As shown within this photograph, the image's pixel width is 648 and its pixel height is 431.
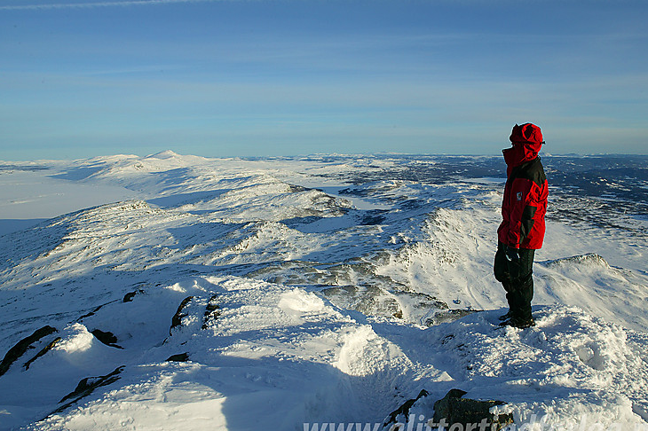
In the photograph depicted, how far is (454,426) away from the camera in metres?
3.28

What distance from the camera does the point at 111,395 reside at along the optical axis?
386cm

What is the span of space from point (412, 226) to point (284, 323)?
29.5 metres

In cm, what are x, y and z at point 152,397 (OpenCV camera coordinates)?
(-182, 194, 388)

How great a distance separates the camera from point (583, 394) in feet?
11.9

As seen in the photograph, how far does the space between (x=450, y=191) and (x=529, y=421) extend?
253 ft

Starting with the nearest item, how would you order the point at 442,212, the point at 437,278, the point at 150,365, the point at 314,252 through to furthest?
the point at 150,365, the point at 437,278, the point at 314,252, the point at 442,212

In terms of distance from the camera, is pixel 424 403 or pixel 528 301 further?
pixel 528 301

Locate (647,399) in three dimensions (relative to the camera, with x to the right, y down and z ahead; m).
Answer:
(3.73, 2.13, 4.17)

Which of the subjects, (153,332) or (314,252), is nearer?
(153,332)

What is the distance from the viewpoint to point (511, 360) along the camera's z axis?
498cm

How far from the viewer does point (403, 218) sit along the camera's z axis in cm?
4221

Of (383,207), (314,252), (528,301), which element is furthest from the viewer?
(383,207)

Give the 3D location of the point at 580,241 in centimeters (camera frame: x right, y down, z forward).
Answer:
(2766, 286, 3940)

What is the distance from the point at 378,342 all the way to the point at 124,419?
381 cm

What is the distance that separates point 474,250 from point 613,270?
373 inches

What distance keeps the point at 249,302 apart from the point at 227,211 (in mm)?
50930

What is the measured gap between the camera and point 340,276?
19.4 metres

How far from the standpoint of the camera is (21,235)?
121 ft

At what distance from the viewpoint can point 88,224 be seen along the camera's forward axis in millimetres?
36133

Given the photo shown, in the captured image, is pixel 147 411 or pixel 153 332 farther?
pixel 153 332

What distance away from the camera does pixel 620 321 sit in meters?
18.8

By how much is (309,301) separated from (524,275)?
4277mm
